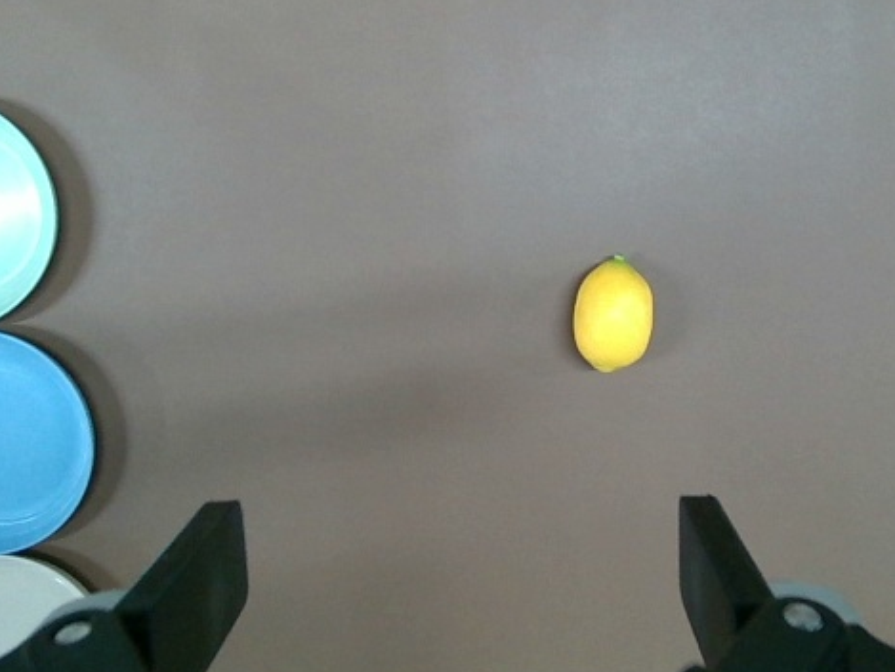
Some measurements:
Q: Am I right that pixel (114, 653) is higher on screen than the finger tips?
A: No
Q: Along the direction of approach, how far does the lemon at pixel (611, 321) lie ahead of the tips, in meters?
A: 0.398 meters
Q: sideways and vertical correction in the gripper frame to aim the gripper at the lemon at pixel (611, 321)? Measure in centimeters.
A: Right: 9.0 centimeters; down: 4.9 centimeters
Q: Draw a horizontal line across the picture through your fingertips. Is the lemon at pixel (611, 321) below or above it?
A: Above
